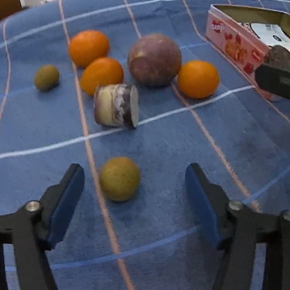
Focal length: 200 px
**Question:** the small greenish-brown fruit at (119, 179) how wide
**Answer:** That'd be about 2.5 cm.

**Question:** Need depth of the large purple-brown round fruit at (155, 59) from the camera.
**Answer:** 15.5 cm, roughly.

**Question:** Which has the larger depth value, the small greenish-brown fruit at (119, 179) or the bench at (236, 141)?
**Answer:** I think the bench.

**Question:** Roughly how far is the pink open tin at (236, 42) from the bench at (236, 141) in the actual scene?
**Answer:** About 12.4 cm, straight-line.

